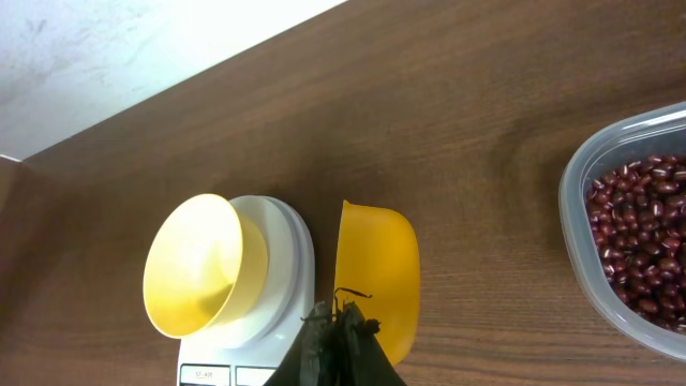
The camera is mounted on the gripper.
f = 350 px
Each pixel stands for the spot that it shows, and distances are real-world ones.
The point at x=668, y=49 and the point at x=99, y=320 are 0.665m apart.
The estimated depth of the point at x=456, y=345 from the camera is 0.248m.
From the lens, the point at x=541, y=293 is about 0.233m away.
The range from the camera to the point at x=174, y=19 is 0.474m.
